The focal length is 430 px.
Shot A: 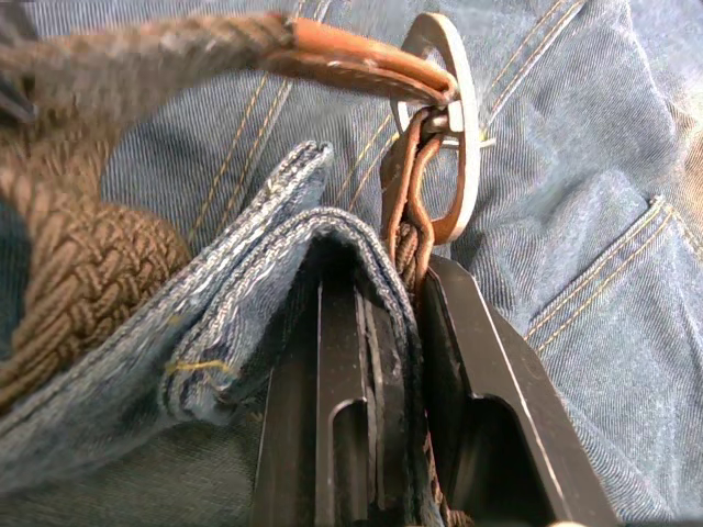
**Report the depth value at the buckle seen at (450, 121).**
0.079 m.

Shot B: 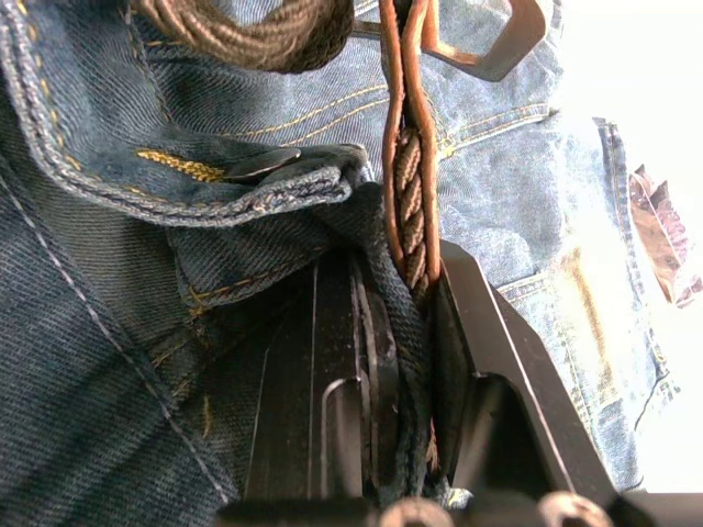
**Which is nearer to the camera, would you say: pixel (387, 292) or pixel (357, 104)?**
Pixel (387, 292).

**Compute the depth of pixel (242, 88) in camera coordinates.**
0.119 m.

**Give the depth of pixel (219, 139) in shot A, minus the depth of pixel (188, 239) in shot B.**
0.051 m.

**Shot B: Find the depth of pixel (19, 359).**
0.076 m.

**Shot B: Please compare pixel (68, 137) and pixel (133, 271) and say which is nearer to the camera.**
Pixel (68, 137).

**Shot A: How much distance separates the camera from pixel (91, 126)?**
0.072 m.

